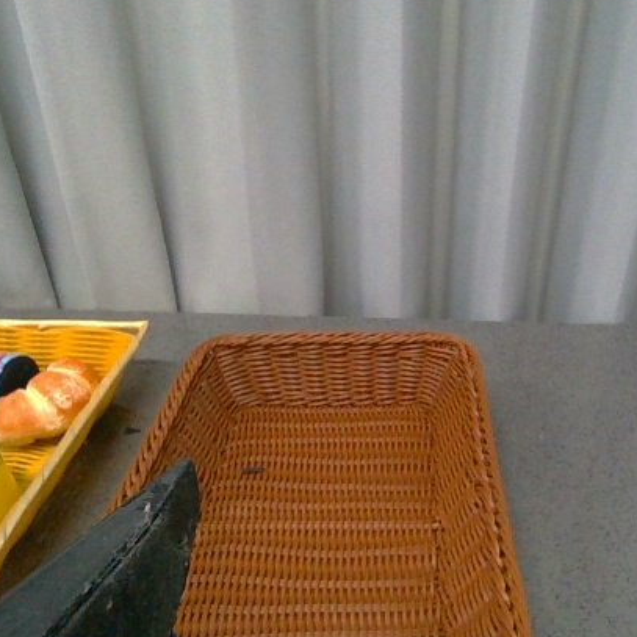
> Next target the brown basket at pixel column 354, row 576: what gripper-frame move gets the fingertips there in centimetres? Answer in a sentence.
The hand-frame displacement from the fingertips to the brown basket at pixel column 354, row 576 is 3.3cm to the left, 26.4cm down and 19.1cm forward.
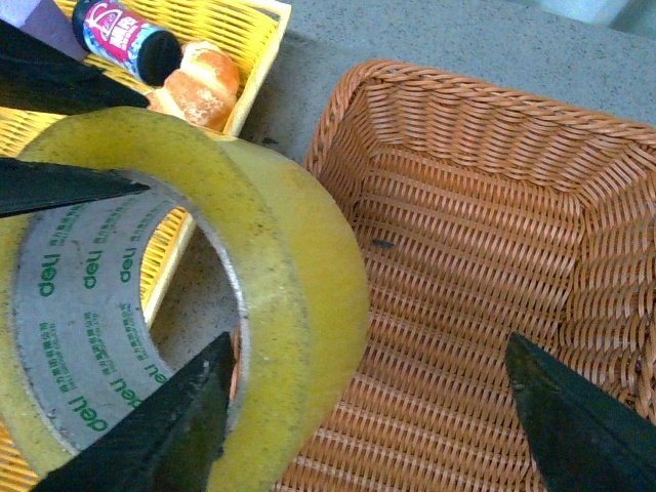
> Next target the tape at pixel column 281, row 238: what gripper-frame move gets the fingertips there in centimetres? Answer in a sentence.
The hand-frame displacement from the fingertips to the tape at pixel column 281, row 238 is 1.8cm to the left, 2.9cm up and 0.0cm forward.
